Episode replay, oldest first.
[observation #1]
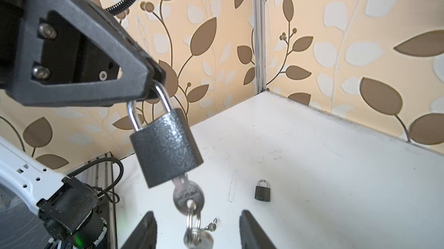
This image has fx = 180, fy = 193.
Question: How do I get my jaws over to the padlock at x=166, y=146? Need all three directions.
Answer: left: 1.4 cm / up: 3.8 cm / forward: 0.9 cm

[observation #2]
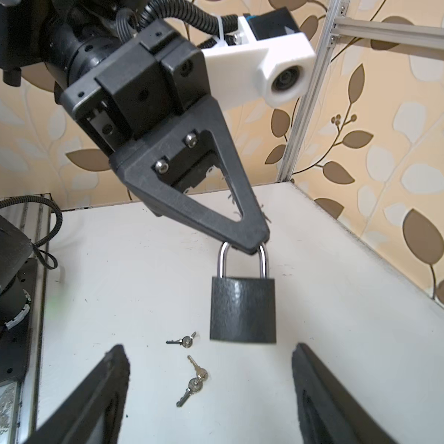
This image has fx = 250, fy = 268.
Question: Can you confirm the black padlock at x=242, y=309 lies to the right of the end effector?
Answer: yes

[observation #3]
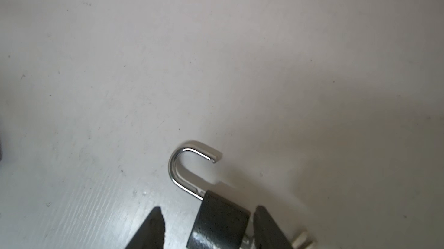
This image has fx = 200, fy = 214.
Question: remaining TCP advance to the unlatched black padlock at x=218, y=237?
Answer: 1.0 cm

